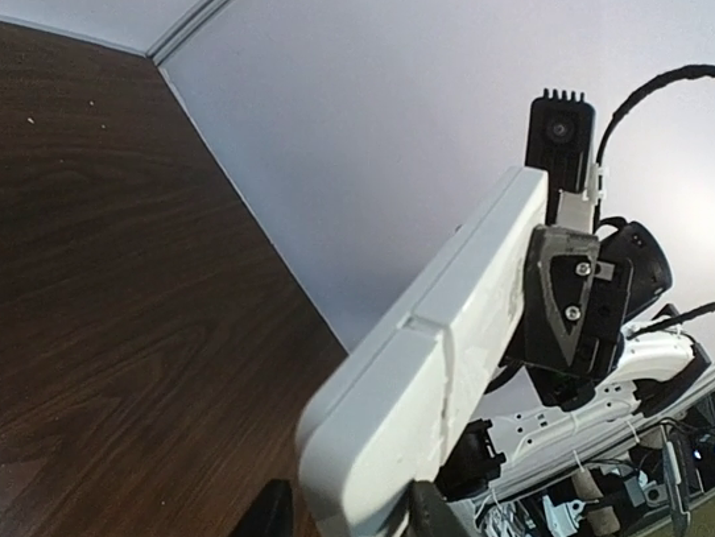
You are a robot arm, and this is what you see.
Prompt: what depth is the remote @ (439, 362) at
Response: The remote @ (439, 362) sits about 9.0 cm away.

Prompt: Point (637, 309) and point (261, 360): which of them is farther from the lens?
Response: It's point (261, 360).

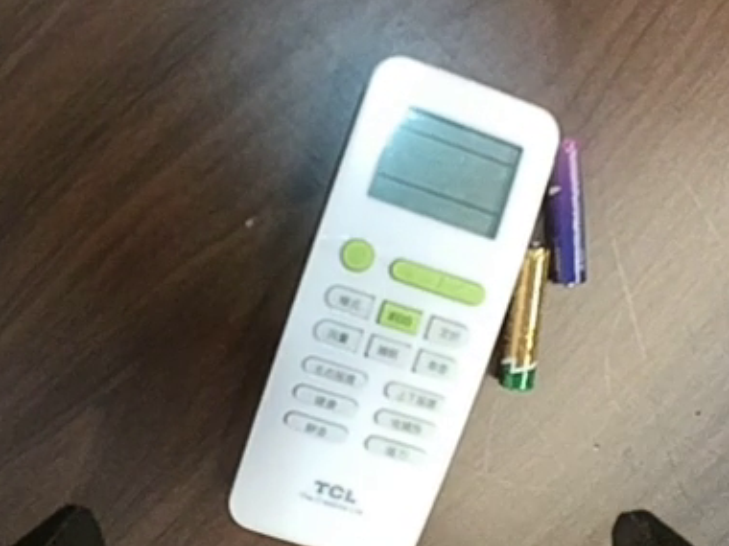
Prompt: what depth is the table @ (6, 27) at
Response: The table @ (6, 27) sits about 17.0 cm away.

